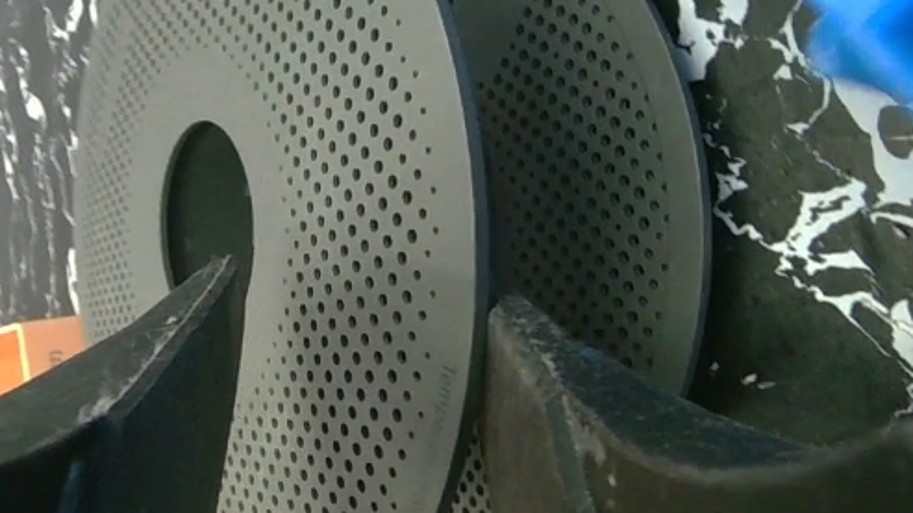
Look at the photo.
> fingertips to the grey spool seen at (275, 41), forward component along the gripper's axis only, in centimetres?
5.2 cm
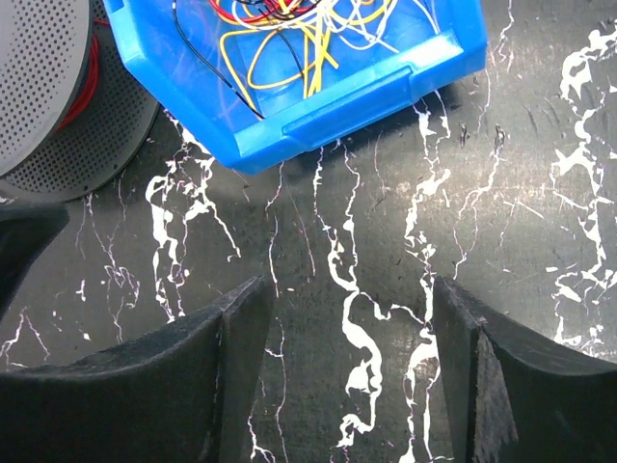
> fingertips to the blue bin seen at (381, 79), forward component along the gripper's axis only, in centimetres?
11.5 cm
